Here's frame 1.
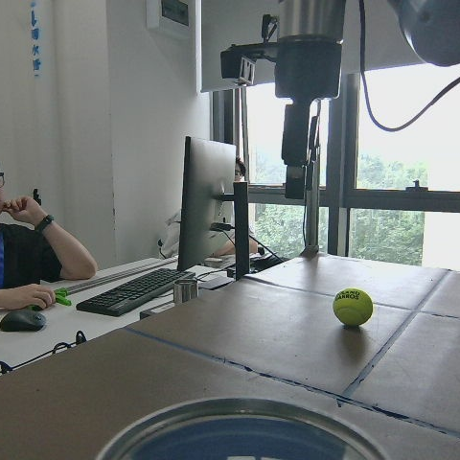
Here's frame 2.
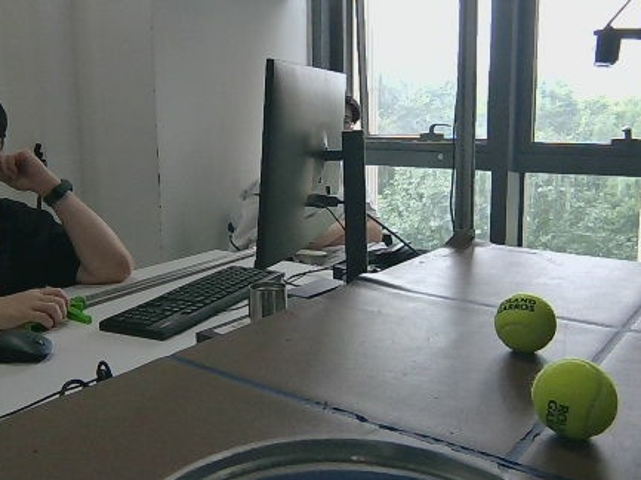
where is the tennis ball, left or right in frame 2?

right

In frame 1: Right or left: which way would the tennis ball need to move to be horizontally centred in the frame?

left

